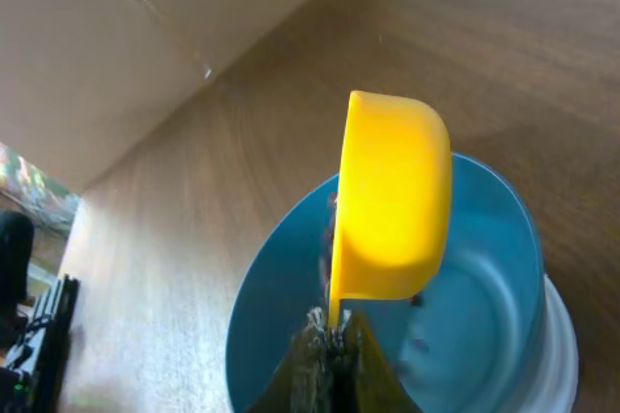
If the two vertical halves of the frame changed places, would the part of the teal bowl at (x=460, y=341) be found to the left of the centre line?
yes
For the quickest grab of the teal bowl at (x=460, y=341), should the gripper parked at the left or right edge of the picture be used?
right
